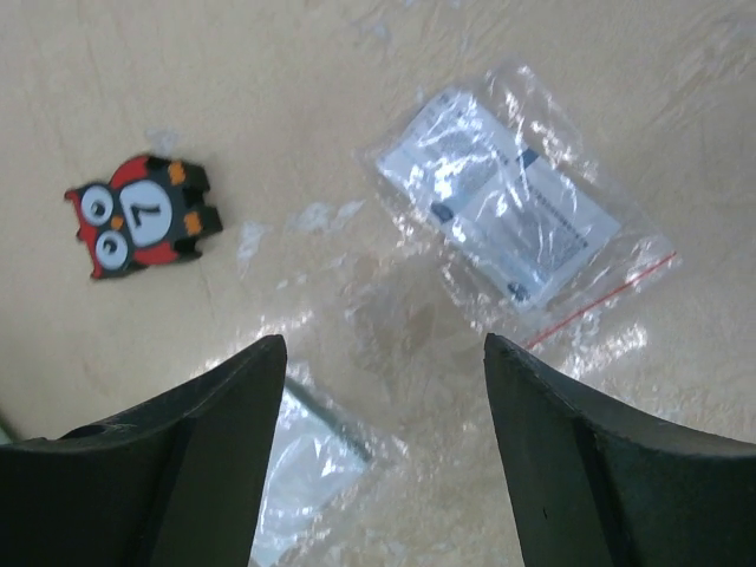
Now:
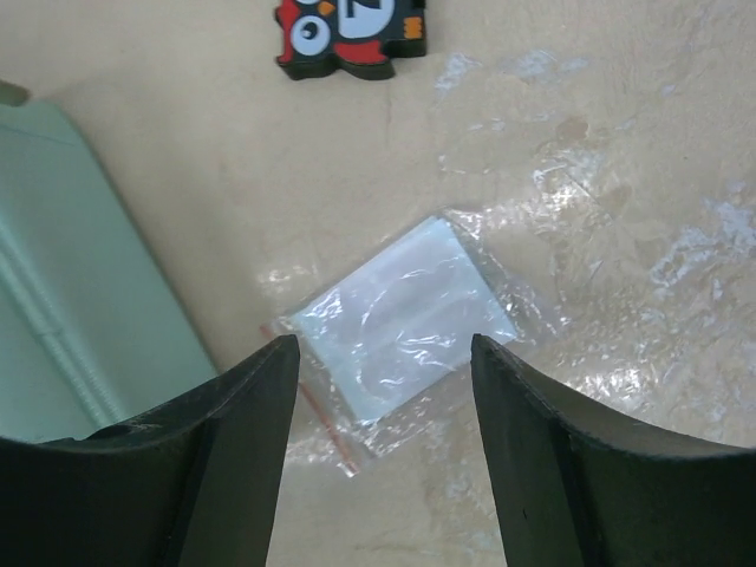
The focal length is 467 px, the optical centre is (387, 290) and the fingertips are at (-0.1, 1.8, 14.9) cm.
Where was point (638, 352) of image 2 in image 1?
[484, 453]
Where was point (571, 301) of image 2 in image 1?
[411, 420]
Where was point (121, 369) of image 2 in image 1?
out of view
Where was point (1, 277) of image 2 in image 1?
out of view
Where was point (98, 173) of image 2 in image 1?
out of view
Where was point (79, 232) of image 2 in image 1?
out of view
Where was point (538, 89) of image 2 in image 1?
[326, 237]
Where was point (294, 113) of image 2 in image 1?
[130, 307]
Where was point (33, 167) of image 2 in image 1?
out of view
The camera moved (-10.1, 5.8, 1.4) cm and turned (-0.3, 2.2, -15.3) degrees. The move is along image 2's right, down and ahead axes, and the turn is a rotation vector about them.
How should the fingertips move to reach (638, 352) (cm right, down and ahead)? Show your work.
Match in image 1: (484, 453)
Lens distortion: small
With the camera's turn undone = (484, 453) rotated by (0.3, -2.2, 15.3) degrees = (420, 467)
Parallax in x = 420 - 638 = -218 px
Pixels from centre = 420 - 387 = 33 px
Depth = (focal length × move right - pixels from centre × move ahead) / parallax = (467 × (-10.1) - 33 × 1.4) / (-218) = (-4716.7 - 46.2) / (-218) = -4762.9 / (-218) = 21.8 cm
Right of the camera = (x - centre x) × depth / focal length = (638 - 387) × 21.8 / 467 = 11.7 cm
Down from the camera = (y - centre y) × depth / focal length = (352 - 290) × 21.8 / 467 = 2.9 cm
Offset = (right, down, depth) - fingertips = (11.7, 2.9, 21.8) - (-0.1, 1.8, 14.9) = (11.8, 1.1, 6.9) cm
Between the fingers? no
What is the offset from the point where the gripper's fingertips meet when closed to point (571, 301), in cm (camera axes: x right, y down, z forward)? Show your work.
Match in image 1: (411, 420)
Lens distortion: small
With the camera's turn undone = (411, 420) rotated by (0.3, -2.2, 15.3) degrees = (358, 417)
Parallax in x = 358 - 571 = -213 px
Pixels from centre = 358 - 387 = -29 px
Depth = (focal length × move right - pixels from centre × move ahead) / parallax = (467 × (-10.1) - (-29) × 1.4) / (-213) = (-4716.7 - (-40.6)) / (-213) = -4676.1 / (-213) = 22.0 cm
Right of the camera = (x - centre x) × depth / focal length = (571 - 387) × 22.0 / 467 = 8.7 cm
Down from the camera = (y - centre y) × depth / focal length = (301 - 290) × 22.0 / 467 = 0.5 cm
Offset = (right, down, depth) - fingertips = (8.7, 0.5, 22.0) - (-0.1, 1.8, 14.9) = (8.8, -1.3, 7.1) cm
Between the fingers? no
